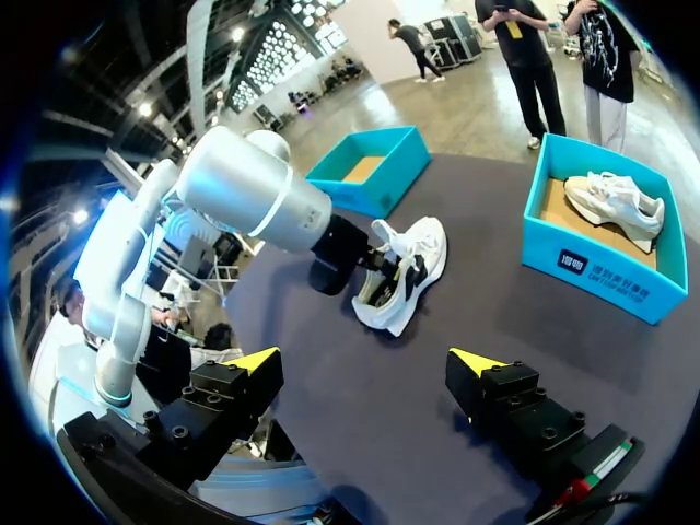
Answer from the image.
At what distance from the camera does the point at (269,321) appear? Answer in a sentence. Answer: The distance from the camera to the point at (269,321) is 0.714 metres.
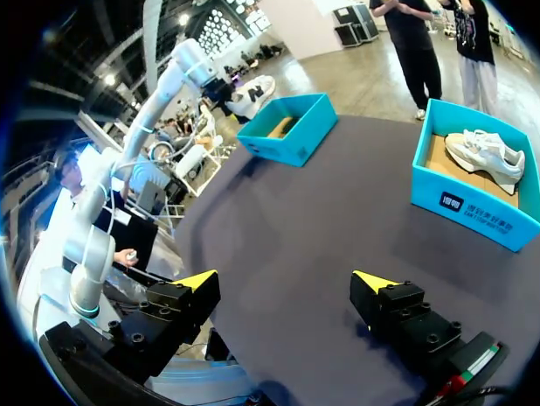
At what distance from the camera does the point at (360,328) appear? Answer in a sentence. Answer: The distance from the camera to the point at (360,328) is 0.295 metres.
